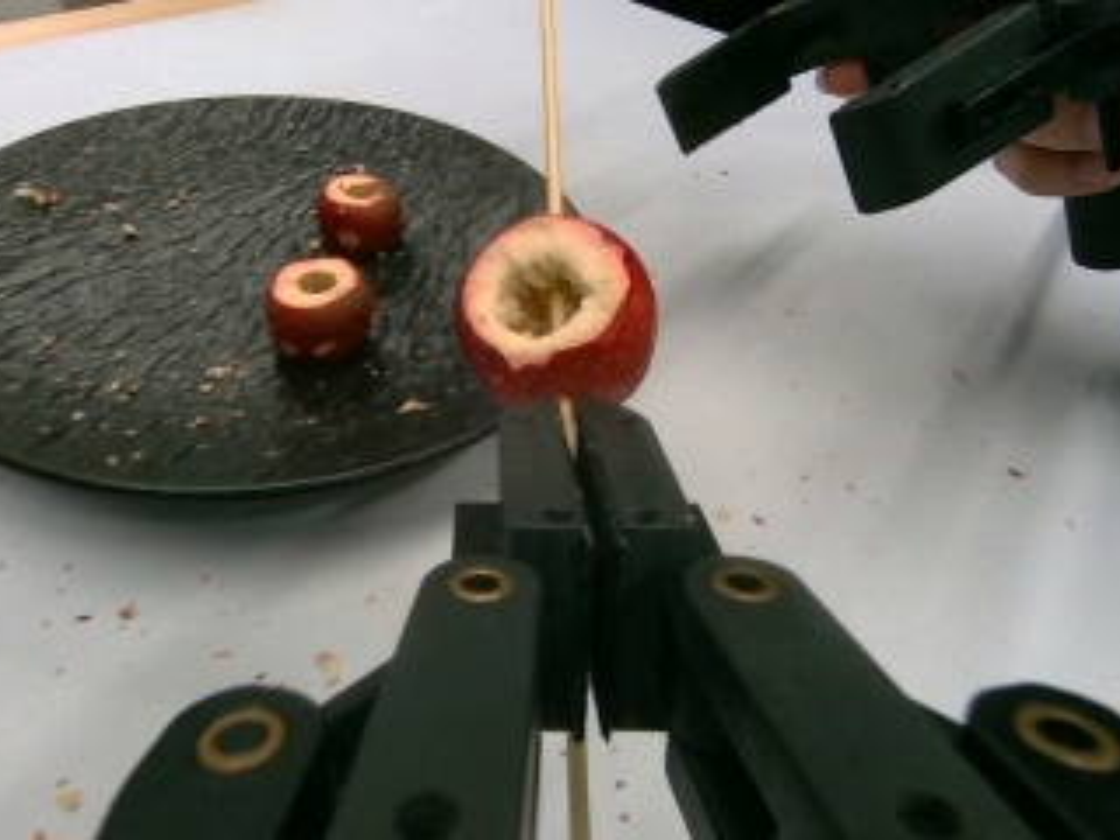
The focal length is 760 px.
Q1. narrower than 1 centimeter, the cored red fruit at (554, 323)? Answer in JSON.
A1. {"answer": false}

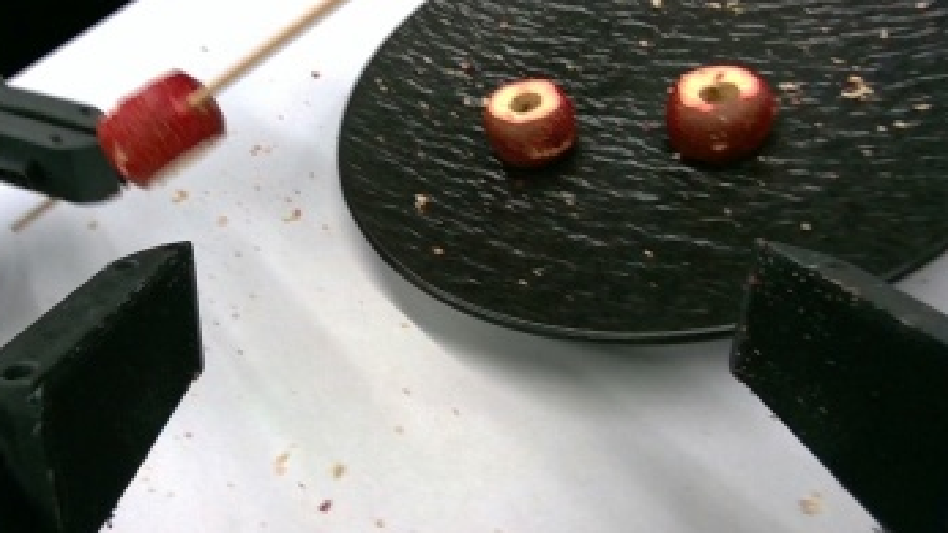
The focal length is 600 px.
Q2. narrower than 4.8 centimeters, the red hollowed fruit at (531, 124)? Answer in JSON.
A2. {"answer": true}

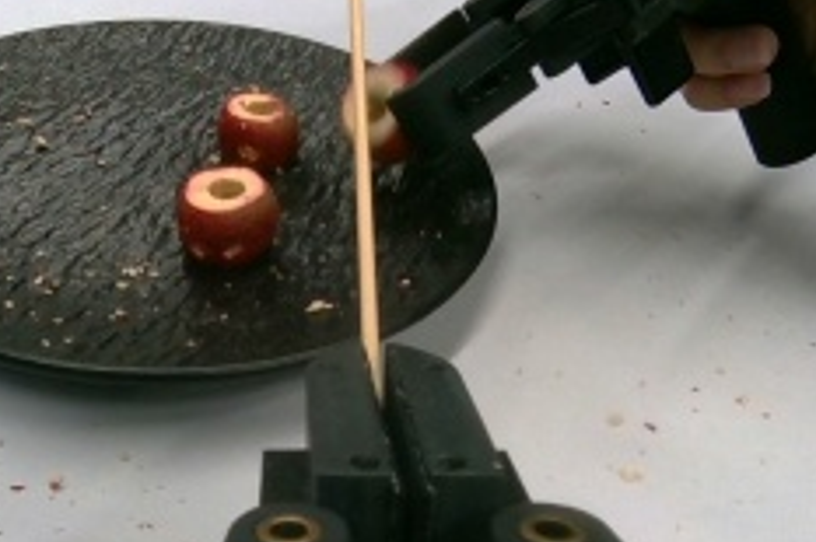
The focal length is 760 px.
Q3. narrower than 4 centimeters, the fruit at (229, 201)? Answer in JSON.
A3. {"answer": true}

